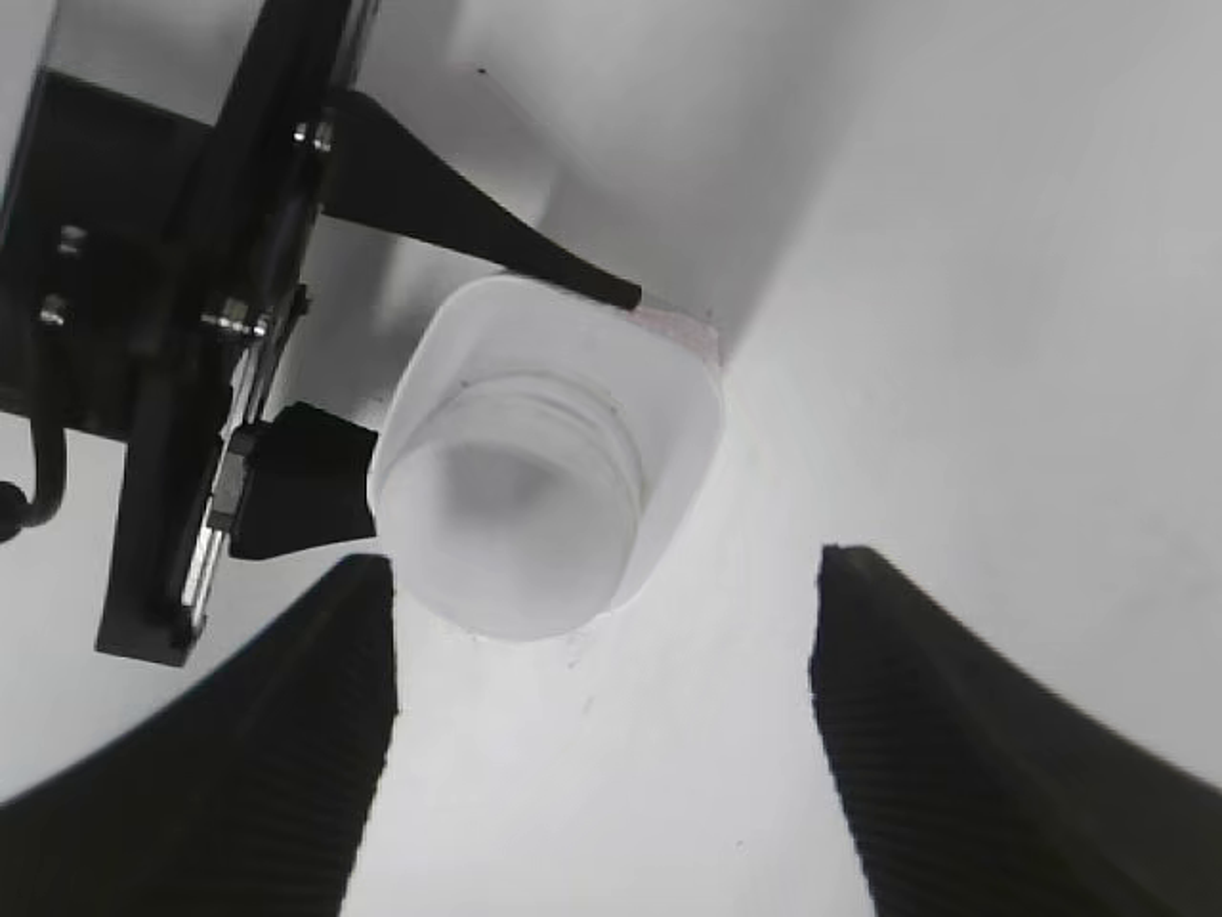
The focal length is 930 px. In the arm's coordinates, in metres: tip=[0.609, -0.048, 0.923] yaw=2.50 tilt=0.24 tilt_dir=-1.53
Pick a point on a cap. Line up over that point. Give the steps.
Cap: pixel (514, 522)
Going straight down, the gripper lands at: (613, 598)
Error right in the image: about -0.014 m
Error up in the image: about 0.011 m
Image right, in the arm's axes = (cos(yaw), sin(yaw)) = (cos(2.50), sin(2.50)) = (-0.801, 0.598)
Image up, in the arm's axes = (-sin(yaw), cos(yaw)) = (-0.598, -0.801)
Move = error right * image right + error up * image up = -0.014 * (-0.801, 0.598) + 0.011 * (-0.598, -0.801) = (0.005, -0.017) m
Target = tip + move = (0.609, -0.048) + (0.005, -0.017) = (0.614, -0.065) m
Length of the move = sqrt(0.005^2 + (-0.017)^2) = 0.018 m
Lined up to begin with (within 0.02 m)? 0.018 < 0.02, so yes
